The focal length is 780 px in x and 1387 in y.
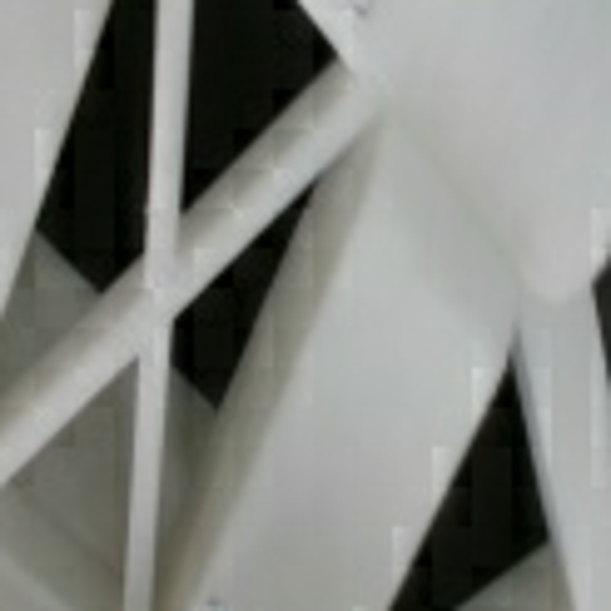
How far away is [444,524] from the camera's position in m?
0.256

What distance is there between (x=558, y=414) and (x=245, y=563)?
0.377 feet

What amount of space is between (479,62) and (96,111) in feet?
0.406

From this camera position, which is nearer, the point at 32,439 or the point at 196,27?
the point at 32,439

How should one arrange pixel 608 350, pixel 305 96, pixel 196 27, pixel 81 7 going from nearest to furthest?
pixel 81 7, pixel 305 96, pixel 196 27, pixel 608 350

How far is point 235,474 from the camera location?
0.452 ft

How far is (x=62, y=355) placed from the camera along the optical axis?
0.141m

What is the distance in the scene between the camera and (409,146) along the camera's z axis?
0.414ft

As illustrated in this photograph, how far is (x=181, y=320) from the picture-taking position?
0.762ft

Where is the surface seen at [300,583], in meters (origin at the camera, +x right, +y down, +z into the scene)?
(-0.001, 0.028, 0.138)

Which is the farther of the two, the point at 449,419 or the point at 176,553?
the point at 176,553

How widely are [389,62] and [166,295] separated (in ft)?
0.141

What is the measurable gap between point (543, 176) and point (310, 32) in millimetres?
97

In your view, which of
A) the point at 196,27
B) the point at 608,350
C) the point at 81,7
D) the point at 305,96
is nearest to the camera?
the point at 81,7

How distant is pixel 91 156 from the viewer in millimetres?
220

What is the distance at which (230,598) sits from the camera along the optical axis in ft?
0.451

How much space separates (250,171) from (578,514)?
0.136m

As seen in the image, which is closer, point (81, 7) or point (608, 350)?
point (81, 7)

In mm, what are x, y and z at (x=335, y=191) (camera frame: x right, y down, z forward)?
(5, -11, 136)

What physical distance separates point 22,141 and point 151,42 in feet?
0.330

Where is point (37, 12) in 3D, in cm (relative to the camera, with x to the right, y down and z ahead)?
(-3.7, -2.3, 11.2)

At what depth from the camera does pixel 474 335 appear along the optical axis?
12.7 centimetres

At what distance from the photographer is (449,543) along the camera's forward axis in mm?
258
